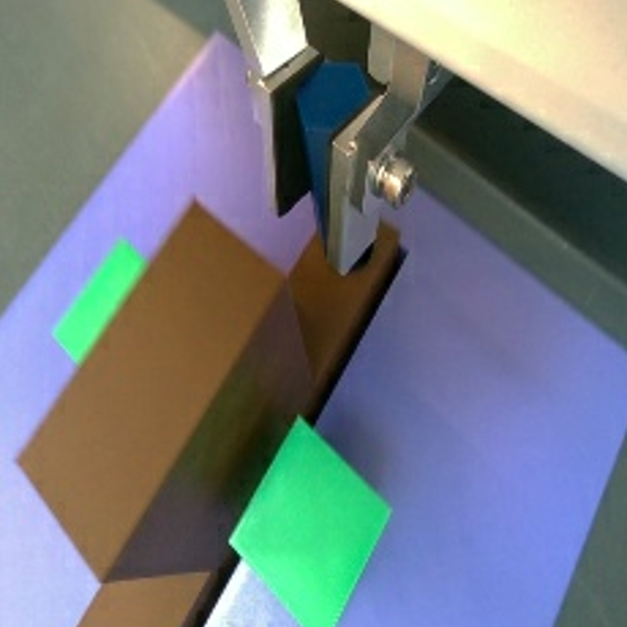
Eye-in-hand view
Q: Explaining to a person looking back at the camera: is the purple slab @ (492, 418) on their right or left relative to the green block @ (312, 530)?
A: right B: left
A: B
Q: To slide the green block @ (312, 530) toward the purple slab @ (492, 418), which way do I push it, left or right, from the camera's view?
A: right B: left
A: A
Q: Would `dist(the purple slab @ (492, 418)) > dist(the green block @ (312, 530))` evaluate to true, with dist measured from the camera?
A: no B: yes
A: B
